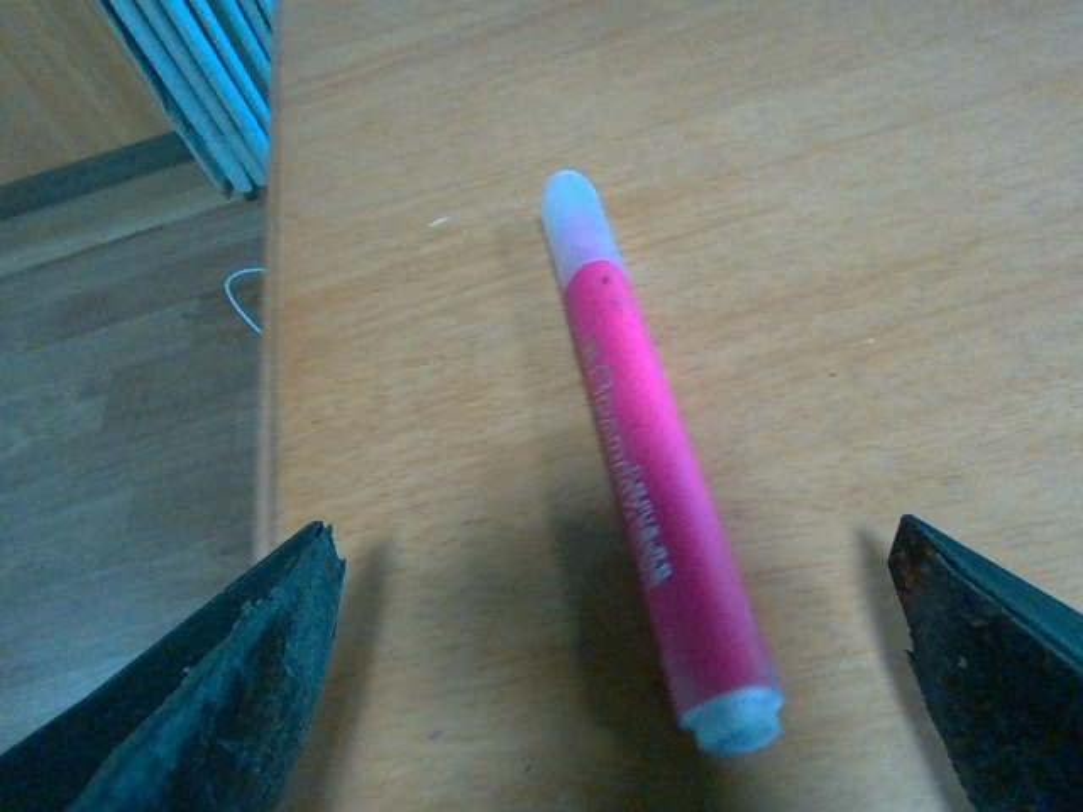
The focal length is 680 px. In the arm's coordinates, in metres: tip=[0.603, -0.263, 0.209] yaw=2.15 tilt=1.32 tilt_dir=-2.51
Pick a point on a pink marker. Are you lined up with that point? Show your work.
Pink marker: at (654, 482)
Going straight down, the gripper lands at: (614, 631)
Error right in the image ≈ 0.010 m
Error up in the image ≈ 0.017 m
Image right, in the arm's axes = (cos(yaw), sin(yaw)) = (cos(2.15), sin(2.15)) = (-0.547, 0.837)
Image up, in the arm's axes = (-sin(yaw), cos(yaw)) = (-0.837, -0.547)
Move = error right · image right + error up · image up = 0.010 · (-0.547, 0.837) + 0.017 · (-0.837, -0.547) = (-0.020, -0.001) m
Target = tip + move = (0.603, -0.263) + (-0.020, -0.001) = (0.583, -0.264) m
Distance to move = √((-0.020)² + (-0.001)²) = 0.02002 m
Lined up (within 0.02 m)? 0.02002 ≥ 0.02, so no
